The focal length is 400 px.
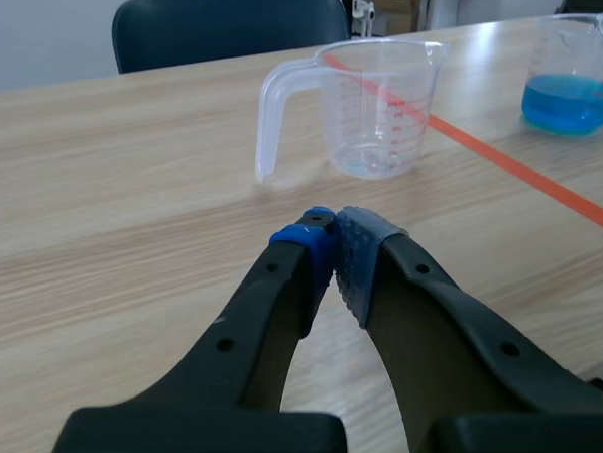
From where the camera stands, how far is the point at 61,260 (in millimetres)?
251

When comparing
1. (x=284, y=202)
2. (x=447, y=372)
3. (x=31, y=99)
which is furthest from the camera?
(x=31, y=99)

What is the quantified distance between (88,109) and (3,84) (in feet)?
2.46

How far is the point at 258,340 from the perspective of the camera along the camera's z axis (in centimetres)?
7.5

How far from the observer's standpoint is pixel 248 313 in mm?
83

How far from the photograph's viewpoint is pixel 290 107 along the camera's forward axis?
45.2 cm

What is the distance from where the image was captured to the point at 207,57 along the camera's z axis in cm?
71.4

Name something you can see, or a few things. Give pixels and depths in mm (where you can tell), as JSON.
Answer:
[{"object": "blue beaker", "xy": [574, 74]}, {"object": "empty beaker", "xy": [375, 109]}, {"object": "dark chair", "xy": [228, 24], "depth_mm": 721}]

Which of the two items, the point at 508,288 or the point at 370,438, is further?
the point at 508,288

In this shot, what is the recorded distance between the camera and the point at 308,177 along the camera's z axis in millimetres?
326

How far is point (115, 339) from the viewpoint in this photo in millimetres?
201

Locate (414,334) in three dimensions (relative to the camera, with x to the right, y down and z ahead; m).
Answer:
(0.027, 0.026, 0.094)

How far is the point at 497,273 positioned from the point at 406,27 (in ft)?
9.04

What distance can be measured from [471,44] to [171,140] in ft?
1.74

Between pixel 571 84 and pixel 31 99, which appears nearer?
pixel 571 84

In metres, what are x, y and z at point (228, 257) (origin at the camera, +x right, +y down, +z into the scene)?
(-0.046, 0.020, 0.250)

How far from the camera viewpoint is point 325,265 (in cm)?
12.7
